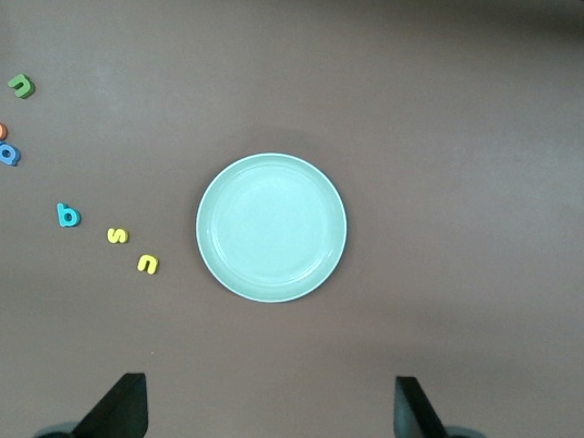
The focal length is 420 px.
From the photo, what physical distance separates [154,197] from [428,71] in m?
0.41

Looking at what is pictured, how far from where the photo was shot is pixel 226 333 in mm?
596

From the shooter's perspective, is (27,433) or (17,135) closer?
(17,135)

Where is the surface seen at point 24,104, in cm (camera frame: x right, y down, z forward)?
(-35.3, -15.1, 56.5)

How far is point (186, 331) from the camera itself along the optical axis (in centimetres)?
59.6

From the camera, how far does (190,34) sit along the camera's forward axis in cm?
56.0

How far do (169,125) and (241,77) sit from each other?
11.5 centimetres

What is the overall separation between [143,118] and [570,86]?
0.58 metres

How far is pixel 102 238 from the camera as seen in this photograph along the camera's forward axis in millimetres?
583

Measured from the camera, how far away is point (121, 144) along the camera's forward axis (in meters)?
0.57

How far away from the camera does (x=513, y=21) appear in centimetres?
56.3

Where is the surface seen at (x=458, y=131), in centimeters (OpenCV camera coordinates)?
(22.8, -12.0, 57.5)

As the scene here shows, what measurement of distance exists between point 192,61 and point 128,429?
51.6cm

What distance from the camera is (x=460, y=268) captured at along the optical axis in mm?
591

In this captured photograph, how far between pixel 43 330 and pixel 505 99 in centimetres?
71.8

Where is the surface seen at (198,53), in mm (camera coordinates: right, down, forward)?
(-122, -217, 562)

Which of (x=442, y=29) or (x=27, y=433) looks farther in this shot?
(x=27, y=433)

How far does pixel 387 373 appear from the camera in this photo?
0.60 metres

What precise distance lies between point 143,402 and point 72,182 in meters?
0.50

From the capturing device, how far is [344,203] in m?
0.58
